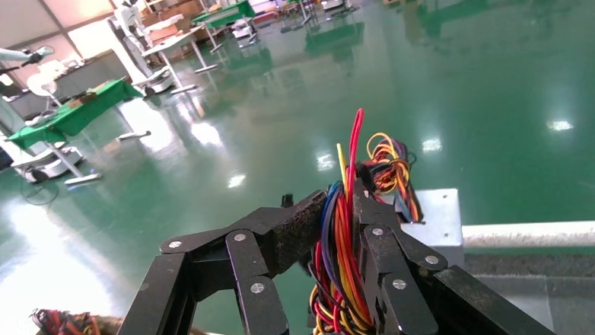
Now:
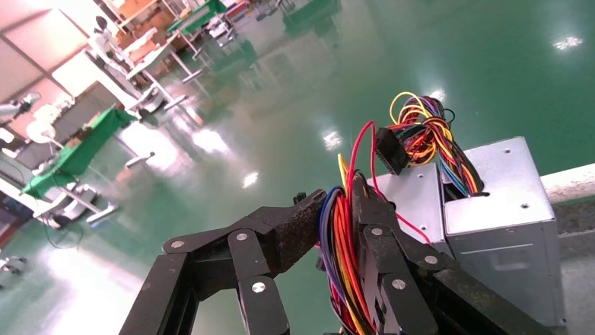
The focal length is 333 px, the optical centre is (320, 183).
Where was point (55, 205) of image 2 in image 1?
[36, 159]
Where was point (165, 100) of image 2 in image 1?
[174, 85]
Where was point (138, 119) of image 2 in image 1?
[142, 96]
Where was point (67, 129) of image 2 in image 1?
[69, 89]
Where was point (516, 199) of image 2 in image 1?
[442, 229]
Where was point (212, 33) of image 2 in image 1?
[235, 33]
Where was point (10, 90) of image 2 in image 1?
[21, 38]
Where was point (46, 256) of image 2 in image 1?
[12, 208]
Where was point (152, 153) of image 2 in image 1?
[148, 132]
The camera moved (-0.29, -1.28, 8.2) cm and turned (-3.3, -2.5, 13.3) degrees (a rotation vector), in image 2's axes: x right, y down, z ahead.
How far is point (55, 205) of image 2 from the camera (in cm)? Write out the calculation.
Match in image 1: (36, 159)
Lens distortion: small
Corrected for the turn = (36, 159) rotated by (3.3, 2.5, -13.3) degrees = (60, 203)
Shift in x = 60 - 55 = 5 px, too small to triangulate
Estimated depth ≈ 361.8 cm
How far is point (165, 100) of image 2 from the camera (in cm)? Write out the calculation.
Match in image 1: (174, 85)
Lens distortion: small
Corrected for the turn = (174, 85) rotated by (3.3, 2.5, -13.3) degrees = (168, 101)
Shift in x = 168 - 165 = 3 px, too small to triangulate
Estimated depth ≈ 576.2 cm
